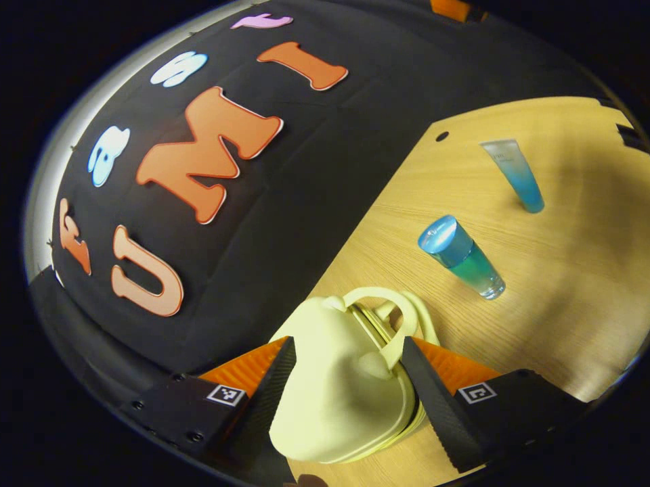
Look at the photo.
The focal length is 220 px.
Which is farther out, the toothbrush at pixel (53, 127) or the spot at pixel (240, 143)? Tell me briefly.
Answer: I can't spot any toothbrush.
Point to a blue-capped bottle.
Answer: (460, 256)
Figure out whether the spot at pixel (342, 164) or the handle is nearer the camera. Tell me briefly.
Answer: The handle is closer.
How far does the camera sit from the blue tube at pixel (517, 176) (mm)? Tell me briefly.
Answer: Its depth is about 192 millimetres.
